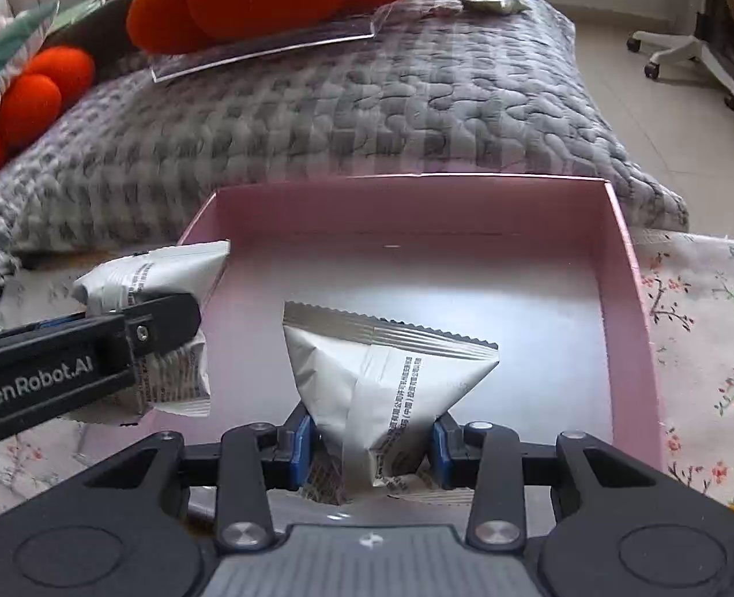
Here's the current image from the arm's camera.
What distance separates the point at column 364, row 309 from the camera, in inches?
9.4 in
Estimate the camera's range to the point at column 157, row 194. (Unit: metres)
0.299 m
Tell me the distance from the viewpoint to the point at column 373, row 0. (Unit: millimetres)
315 mm
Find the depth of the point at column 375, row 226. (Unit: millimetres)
268 mm
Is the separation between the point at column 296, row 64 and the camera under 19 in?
yes
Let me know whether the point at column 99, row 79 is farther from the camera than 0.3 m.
yes
